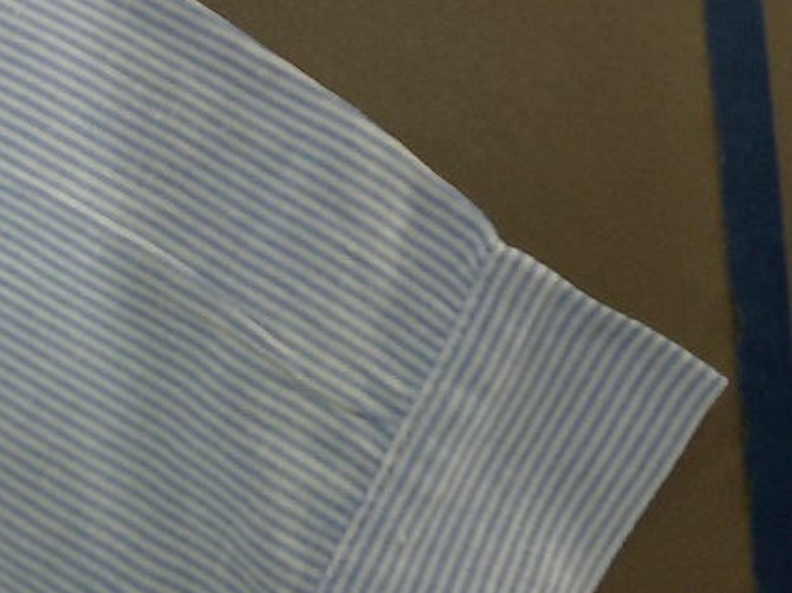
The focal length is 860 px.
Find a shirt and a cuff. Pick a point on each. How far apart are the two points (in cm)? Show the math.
Shirt: at (108, 368), depth ≈ 15.6 cm
Cuff: at (554, 413), depth ≈ 15.0 cm
Difference in the image plane ≈ 7.9 cm
Depth difference = 15.6 − 15.0 = 0.6 cm
Straight-line distance = √(difference in the image plane² + depth difference²) = √(7.9² + 0.6²) = 7.9 cm
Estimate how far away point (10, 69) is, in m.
0.16
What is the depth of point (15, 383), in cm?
15.7
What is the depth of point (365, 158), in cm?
15.3
